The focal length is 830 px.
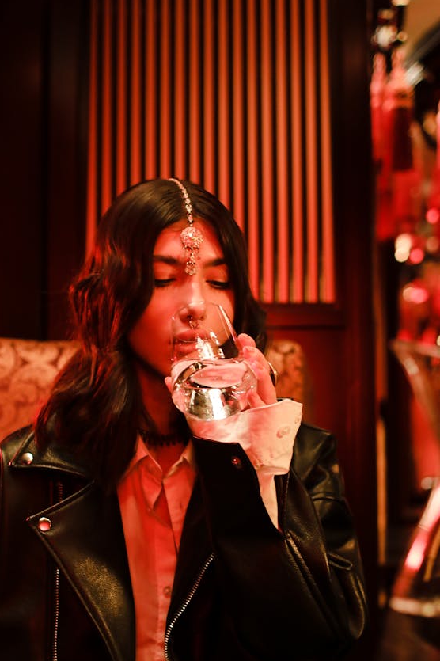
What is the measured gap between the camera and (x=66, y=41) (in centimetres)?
260

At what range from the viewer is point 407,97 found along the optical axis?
13.0ft

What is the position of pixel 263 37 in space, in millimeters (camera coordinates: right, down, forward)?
(138, -937, 2680)

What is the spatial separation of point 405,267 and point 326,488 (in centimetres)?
965

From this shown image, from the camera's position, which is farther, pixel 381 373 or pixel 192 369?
pixel 381 373

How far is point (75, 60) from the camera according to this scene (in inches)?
103

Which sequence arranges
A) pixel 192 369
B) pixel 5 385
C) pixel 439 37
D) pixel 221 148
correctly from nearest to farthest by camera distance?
pixel 192 369
pixel 5 385
pixel 221 148
pixel 439 37

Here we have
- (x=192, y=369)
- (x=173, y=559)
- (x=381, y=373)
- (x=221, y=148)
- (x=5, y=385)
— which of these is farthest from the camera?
(x=381, y=373)

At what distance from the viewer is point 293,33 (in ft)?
8.69

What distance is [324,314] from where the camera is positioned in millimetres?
2490

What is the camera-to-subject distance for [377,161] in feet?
17.4

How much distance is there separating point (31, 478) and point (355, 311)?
1.26 m

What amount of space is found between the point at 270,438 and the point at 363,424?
3.76 feet

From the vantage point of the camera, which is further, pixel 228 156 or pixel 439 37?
pixel 439 37

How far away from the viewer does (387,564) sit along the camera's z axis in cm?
356

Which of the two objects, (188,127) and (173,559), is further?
(188,127)

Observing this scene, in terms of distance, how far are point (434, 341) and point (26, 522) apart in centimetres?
1052

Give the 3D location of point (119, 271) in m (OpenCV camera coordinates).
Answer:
(-0.19, -0.11, 1.58)

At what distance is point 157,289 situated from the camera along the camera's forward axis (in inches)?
62.3

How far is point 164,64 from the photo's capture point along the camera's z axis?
270cm

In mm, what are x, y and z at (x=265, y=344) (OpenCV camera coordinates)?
(96, 30, 1747)

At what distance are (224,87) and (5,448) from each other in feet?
5.14

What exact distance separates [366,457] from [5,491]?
1.22m
